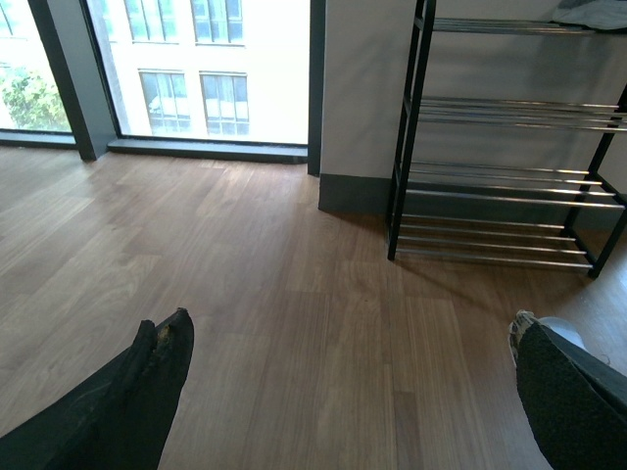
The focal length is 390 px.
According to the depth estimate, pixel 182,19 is 1.40 m from the camera.
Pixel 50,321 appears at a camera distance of 0.79 m.
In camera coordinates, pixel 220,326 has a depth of 0.78 m.
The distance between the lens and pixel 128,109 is 1.60 m.
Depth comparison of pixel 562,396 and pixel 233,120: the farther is pixel 233,120.
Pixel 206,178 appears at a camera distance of 1.39 m.
